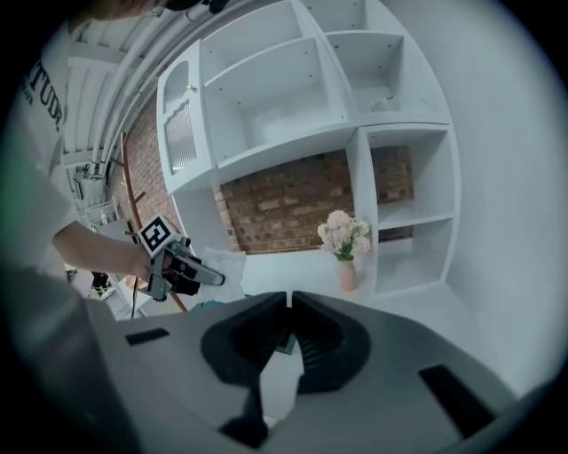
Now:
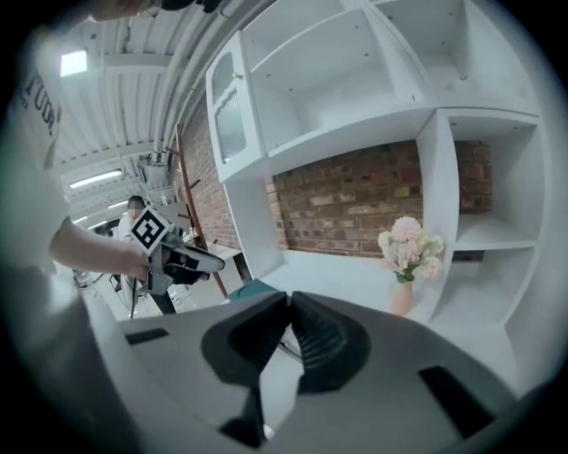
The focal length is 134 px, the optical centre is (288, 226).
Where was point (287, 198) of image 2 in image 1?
[236, 205]
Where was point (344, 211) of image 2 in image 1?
[290, 212]
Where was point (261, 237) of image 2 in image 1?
[214, 246]
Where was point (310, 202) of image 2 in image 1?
[258, 207]
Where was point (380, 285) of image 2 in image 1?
[329, 270]
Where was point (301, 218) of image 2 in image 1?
[251, 223]
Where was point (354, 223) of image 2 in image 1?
[299, 222]
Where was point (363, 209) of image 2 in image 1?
[305, 209]
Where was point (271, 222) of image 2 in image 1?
[222, 230]
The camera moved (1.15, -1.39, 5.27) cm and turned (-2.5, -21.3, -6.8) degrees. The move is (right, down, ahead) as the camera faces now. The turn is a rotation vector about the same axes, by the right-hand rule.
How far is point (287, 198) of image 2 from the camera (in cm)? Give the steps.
In image 1: (236, 205)
Lens distortion: small
Without the rotation = (236, 205) rotated by (2.5, 21.3, 6.8) degrees = (291, 198)
Shift in x = 291 - 287 = 4 px, too small to triangulate
Estimated depth ≈ 74.6 cm
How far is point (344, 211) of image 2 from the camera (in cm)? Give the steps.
In image 1: (290, 212)
Lens distortion: small
Without the rotation = (290, 212) rotated by (2.5, 21.3, 6.8) degrees = (345, 208)
Shift in y = 208 - 211 = -3 px, too small to triangulate
Estimated depth ≈ 57.7 cm
